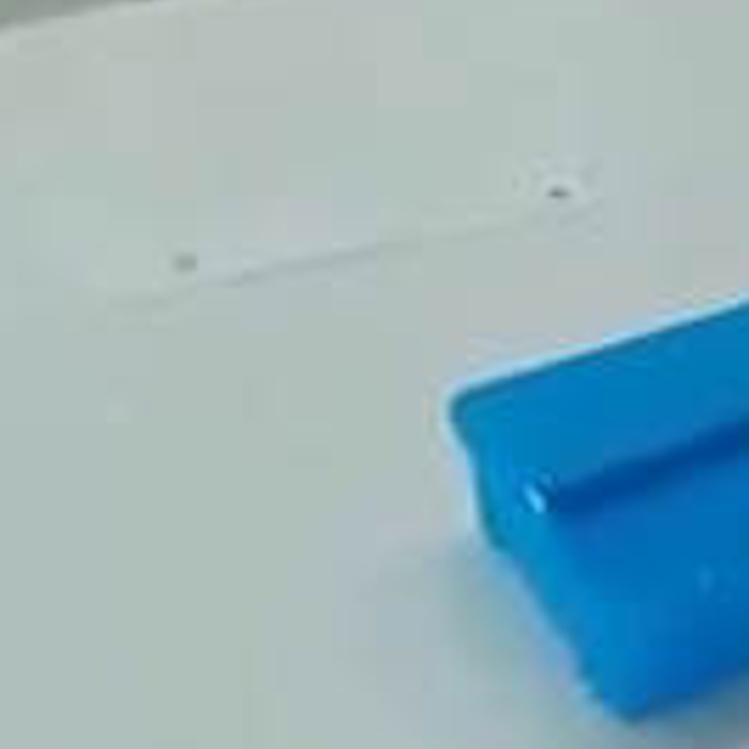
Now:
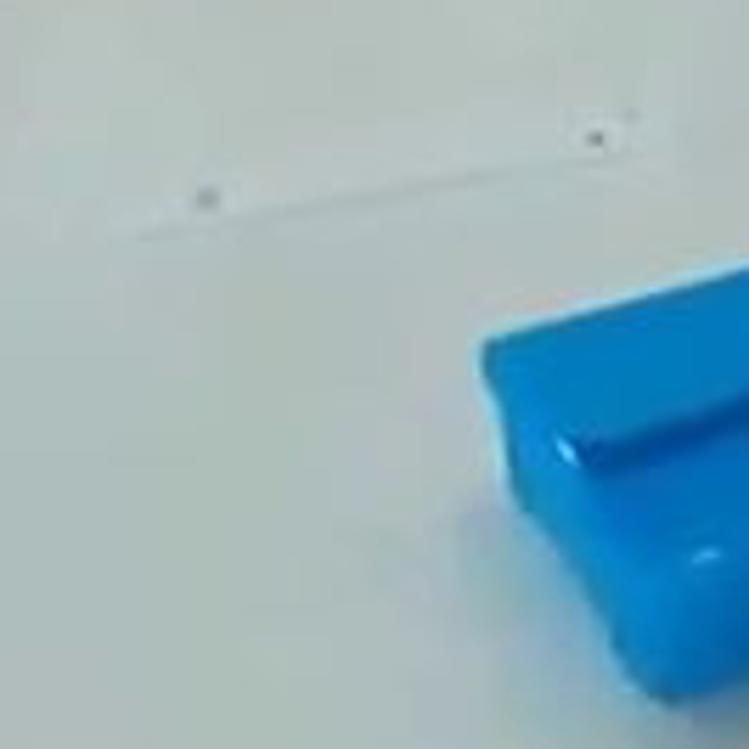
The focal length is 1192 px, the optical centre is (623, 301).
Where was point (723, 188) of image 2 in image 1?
[680, 236]
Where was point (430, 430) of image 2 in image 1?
[403, 481]
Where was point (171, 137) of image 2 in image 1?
[150, 200]
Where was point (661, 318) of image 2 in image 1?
[619, 366]
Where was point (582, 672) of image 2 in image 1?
[553, 700]
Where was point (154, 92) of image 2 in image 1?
[132, 156]
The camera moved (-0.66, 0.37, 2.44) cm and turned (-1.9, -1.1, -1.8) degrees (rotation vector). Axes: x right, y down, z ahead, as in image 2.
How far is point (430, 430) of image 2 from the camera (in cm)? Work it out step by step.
In image 1: (403, 481)
Lens distortion: small
Without the rotation = (403, 481) rotated by (1.9, 1.1, 1.8) degrees = (423, 434)
Disparity in x = 423 - 430 = -7 px, too small to triangulate
Depth by eye ≈ 41.5 cm
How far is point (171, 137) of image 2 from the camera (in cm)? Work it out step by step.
In image 1: (150, 200)
Lens distortion: too large to triangulate
Depth by eye ≈ 62.5 cm
